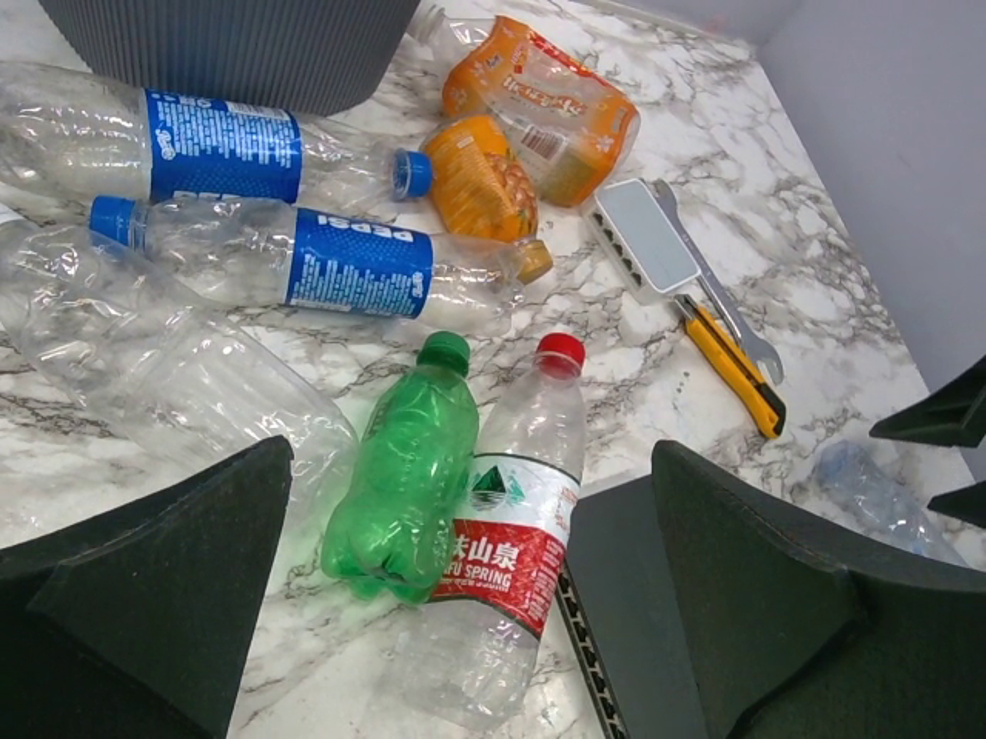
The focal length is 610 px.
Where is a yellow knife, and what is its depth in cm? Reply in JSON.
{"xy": [714, 342], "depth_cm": 50.6}
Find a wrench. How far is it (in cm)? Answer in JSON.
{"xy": [758, 350], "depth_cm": 54.8}
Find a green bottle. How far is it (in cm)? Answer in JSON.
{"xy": [389, 535], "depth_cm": 26.9}
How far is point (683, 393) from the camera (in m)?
0.486
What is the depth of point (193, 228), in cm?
31.2
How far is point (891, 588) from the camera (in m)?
0.060
